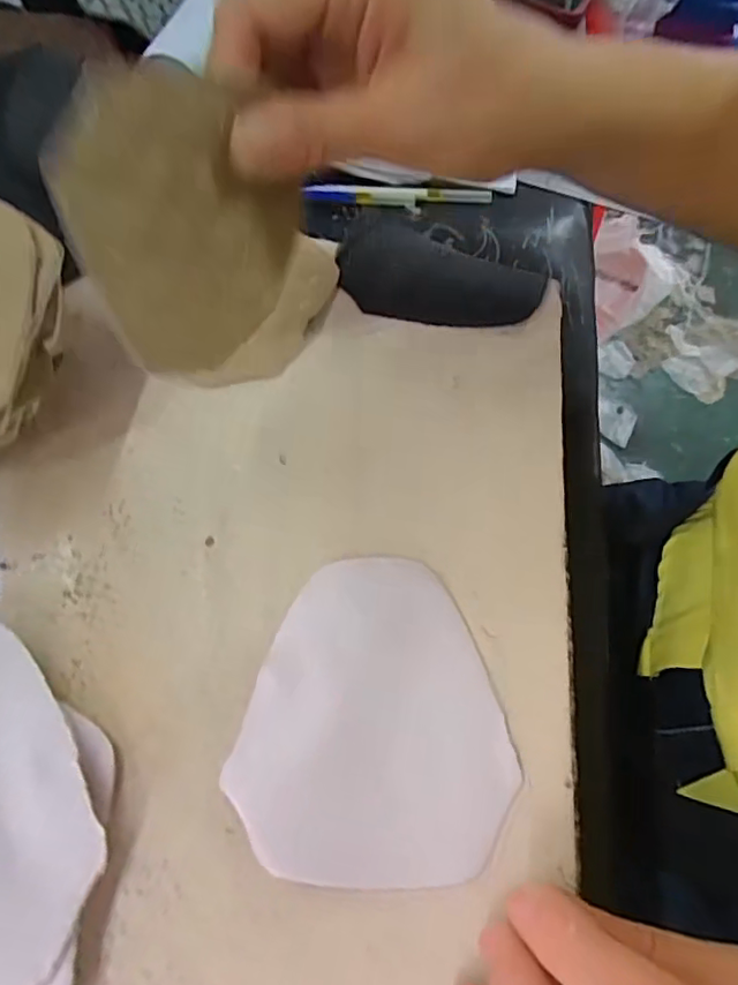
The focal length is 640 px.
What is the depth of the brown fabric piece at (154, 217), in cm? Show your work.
Opposite edges: (169, 60), (169, 375)
Actual size ≈ 9.8 cm
Size in the image = 375 − 60 = 315 px
Depth = focal length × actual size ÷ size in the image = 640 × 9.8 ÷ 315 = 19.9 cm
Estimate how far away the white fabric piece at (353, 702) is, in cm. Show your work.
Opposite edges: (370, 558), (370, 890)
Actual size ≈ 10.9 cm
Size in the image = 890 − 558 = 332 px
Depth = focal length × actual size ÷ size in the image = 640 × 10.9 ÷ 332 = 21.0 cm
